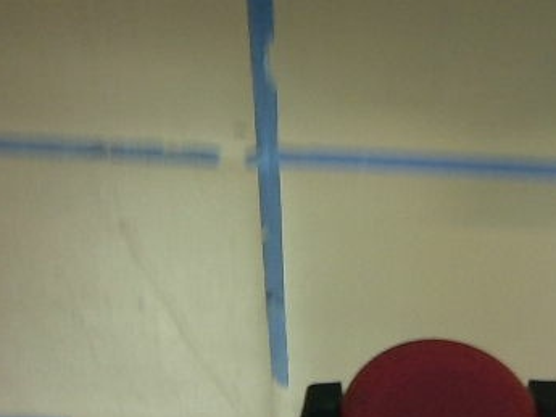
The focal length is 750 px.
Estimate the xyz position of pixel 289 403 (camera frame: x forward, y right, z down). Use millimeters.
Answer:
(481, 8, 122)

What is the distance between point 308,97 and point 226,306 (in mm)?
145

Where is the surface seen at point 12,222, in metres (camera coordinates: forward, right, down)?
(0.399, -0.133, 0.007)

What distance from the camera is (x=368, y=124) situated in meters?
0.33

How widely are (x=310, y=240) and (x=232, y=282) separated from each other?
0.05 metres

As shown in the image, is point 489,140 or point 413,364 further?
point 489,140

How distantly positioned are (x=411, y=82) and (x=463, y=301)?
0.14 meters

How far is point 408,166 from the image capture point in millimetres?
338

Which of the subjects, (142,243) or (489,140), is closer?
(489,140)

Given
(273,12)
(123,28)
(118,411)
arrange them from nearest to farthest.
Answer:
1. (273,12)
2. (123,28)
3. (118,411)

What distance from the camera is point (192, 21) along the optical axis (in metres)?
0.31

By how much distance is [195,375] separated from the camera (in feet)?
1.53

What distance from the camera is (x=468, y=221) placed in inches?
13.99

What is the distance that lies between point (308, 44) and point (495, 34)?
0.08 m

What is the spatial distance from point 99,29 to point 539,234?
221 millimetres

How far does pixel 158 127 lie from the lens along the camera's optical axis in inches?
13.72

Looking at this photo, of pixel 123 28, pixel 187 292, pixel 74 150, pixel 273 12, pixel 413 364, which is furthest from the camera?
pixel 187 292

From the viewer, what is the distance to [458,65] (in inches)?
11.94

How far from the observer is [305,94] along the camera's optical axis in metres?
0.33

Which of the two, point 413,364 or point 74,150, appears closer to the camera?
point 413,364

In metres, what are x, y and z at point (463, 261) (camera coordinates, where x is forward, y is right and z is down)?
(0.374, 0.094, 0.027)

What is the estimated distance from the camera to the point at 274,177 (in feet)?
1.17

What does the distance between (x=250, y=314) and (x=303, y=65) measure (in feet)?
0.54
